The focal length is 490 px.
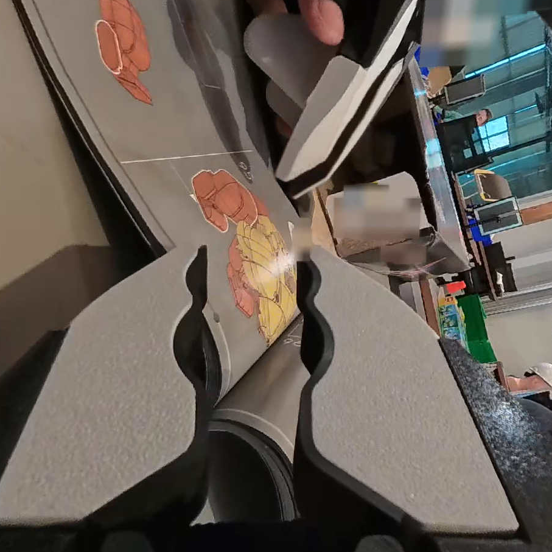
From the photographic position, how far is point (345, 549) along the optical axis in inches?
2.99

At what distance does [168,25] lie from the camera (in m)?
0.224

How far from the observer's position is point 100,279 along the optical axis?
14.7cm

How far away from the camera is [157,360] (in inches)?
3.41

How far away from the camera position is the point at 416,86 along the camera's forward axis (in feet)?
1.286

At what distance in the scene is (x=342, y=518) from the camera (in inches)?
2.78

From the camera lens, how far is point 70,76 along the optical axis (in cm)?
15.3

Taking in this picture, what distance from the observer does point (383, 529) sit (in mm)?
66

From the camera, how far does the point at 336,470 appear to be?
70 millimetres
